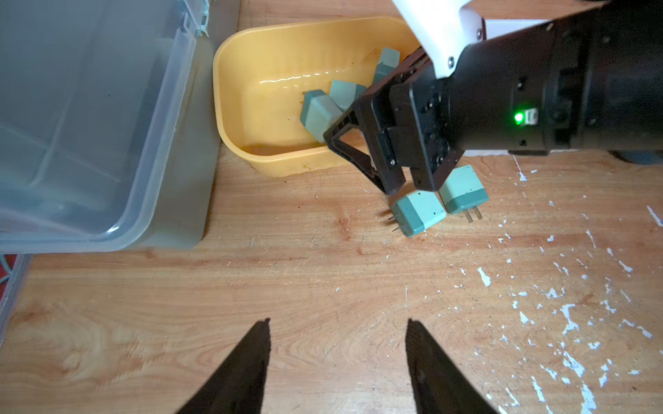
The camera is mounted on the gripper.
(1) Give me the side offset to the yellow bin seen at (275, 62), measured from the fingertips.
1. right: 7.8 cm 2. left: 7.8 cm
Solution: 2. left: 7.8 cm
(2) The yellow bin — how far ahead of the fingertips along the approach axis?
1. 28.3 cm 2. 10.2 cm 3. 17.0 cm
Solution: 1. 28.3 cm
(3) Am I supposed to move up or down in my camera frame to point at the yellow bin?
1. down 2. up
Solution: 2. up
